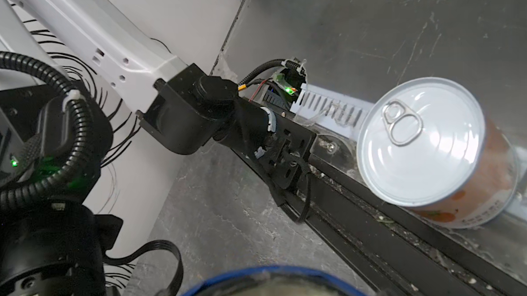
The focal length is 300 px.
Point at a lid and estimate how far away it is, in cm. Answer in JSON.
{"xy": [421, 138], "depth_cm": 17.8}
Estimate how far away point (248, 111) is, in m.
0.37
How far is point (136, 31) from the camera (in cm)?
30.8
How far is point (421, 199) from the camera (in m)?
0.17
